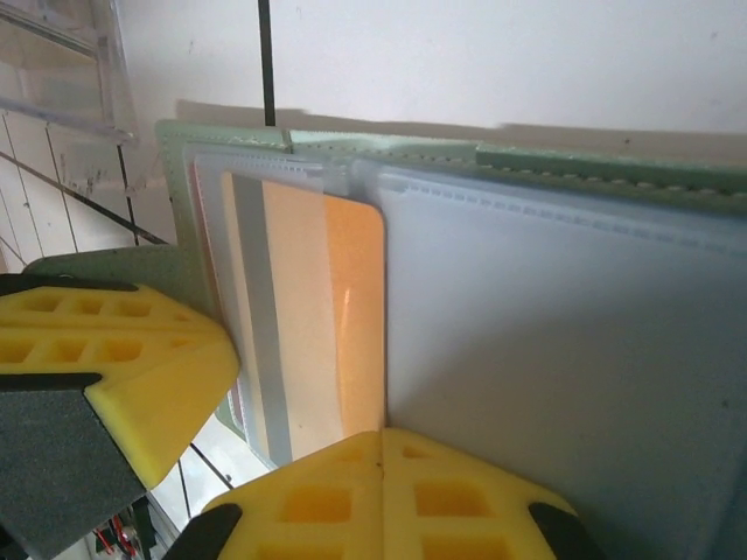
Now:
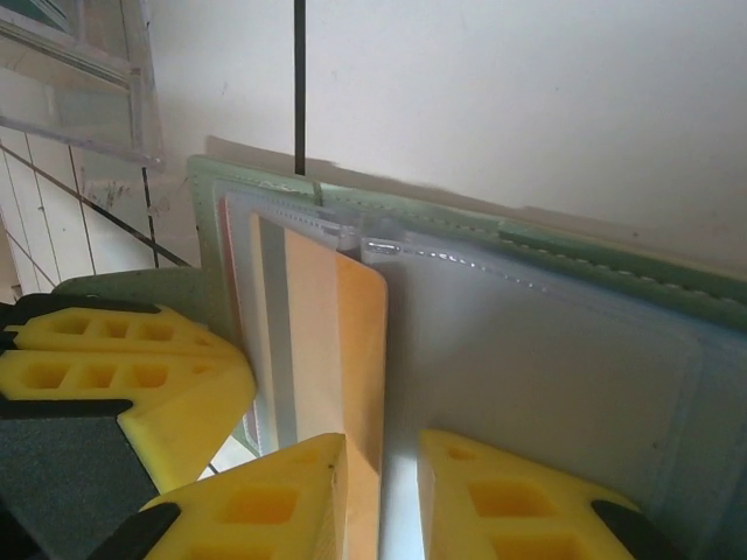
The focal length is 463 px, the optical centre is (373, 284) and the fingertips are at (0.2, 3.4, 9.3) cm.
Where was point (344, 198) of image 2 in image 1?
[315, 145]
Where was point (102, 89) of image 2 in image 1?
[70, 62]
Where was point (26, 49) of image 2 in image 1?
out of view
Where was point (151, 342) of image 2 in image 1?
[125, 318]
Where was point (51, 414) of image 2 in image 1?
[13, 388]
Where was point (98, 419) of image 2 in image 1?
[63, 392]
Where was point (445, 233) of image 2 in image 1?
[421, 167]
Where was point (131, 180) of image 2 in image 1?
[108, 161]
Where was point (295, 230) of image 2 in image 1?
[275, 180]
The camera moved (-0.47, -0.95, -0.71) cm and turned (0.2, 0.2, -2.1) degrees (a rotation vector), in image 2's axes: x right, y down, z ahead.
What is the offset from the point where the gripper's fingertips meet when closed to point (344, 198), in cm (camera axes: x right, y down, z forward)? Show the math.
In image 1: (315, 145)
Lens distortion: small
With the camera's turn undone = (315, 145) rotated by (-0.2, -0.2, 2.1) degrees = (319, 145)
Disparity in y = 145 - 198 = -53 px
Pixels from centre = 145 - 284 = -139 px
Depth = (focal length · move down - pixels from centre · move ahead) / disparity = (463 · (-0.95) - (-139) · (-0.71)) / (-53) = (-439.85 - 98.69) / (-53) = -538.54 / (-53) = 10.2 cm
Right of the camera = (x - centre x) · depth / focal length = (344 - 373) · 10.2 / 463 = -0.6 cm
Down from the camera = (y - centre y) · depth / focal length = (198 - 284) · 10.2 / 463 = -1.9 cm
Offset = (right, down, depth) - fingertips = (-0.6, -1.9, 10.2) - (0.2, 3.4, 9.3) = (-0.8, -5.3, 0.9) cm
Between the fingers? no
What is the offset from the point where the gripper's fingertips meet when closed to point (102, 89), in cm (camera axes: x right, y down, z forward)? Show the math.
In image 1: (70, 62)
Lens distortion: small
With the camera's turn undone = (70, 62) rotated by (-0.2, -0.2, 2.1) degrees = (77, 53)
Disparity in y = 53 - 89 = -36 px
Pixels from centre = 53 - 284 = -231 px
Depth = (focal length · move down - pixels from centre · move ahead) / disparity = (463 · (-0.95) - (-231) · (-0.71)) / (-36) = (-439.85 - 164.01) / (-36) = -603.86 / (-36) = 16.8 cm
Right of the camera ≈ -10.0 cm
Down from the camera ≈ -7.2 cm
Offset = (right, down, depth) - fingertips = (-10.0, -7.2, 16.8) - (0.2, 3.4, 9.3) = (-10.2, -10.6, 7.5) cm
Between the fingers? no
